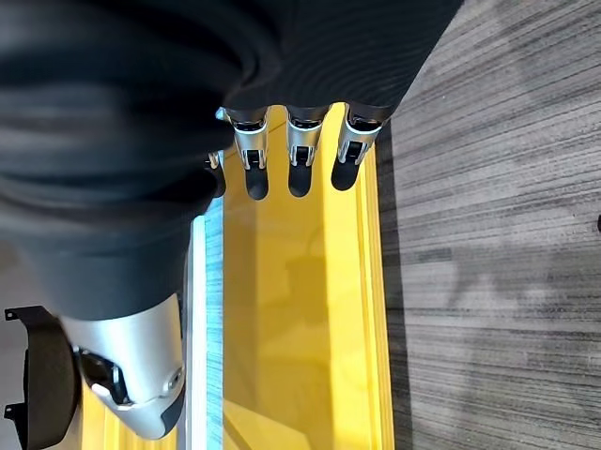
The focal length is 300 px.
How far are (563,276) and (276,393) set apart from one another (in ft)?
1.738

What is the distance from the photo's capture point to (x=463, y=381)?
534 millimetres

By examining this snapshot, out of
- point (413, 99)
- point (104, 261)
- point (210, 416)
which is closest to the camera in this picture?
point (104, 261)

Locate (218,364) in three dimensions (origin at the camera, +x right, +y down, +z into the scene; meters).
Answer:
(-0.223, 0.412, 0.979)

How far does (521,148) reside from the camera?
498mm

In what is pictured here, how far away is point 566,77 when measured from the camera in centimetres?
46.0

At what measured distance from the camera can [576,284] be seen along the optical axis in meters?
0.440

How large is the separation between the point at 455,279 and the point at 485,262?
0.057 meters

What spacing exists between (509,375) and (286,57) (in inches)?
24.36

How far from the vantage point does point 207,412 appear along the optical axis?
100.2 cm

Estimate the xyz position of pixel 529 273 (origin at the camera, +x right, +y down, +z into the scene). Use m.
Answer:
(0.391, 0.055, 0.479)

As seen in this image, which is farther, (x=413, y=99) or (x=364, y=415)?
(x=413, y=99)

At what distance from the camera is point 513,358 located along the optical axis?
1.598 ft

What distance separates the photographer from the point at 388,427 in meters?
0.452

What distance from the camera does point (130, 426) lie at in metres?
0.085

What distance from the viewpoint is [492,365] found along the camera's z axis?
1.661 ft

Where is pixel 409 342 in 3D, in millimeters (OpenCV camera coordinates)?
(251, 210, 604)

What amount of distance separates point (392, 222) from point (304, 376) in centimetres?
36.3

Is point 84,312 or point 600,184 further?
point 600,184

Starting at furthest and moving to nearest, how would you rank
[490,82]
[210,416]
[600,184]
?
[210,416] → [490,82] → [600,184]

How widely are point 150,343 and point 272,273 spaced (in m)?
0.557

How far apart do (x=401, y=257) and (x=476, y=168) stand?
0.702ft

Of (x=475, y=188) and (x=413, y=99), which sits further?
(x=413, y=99)
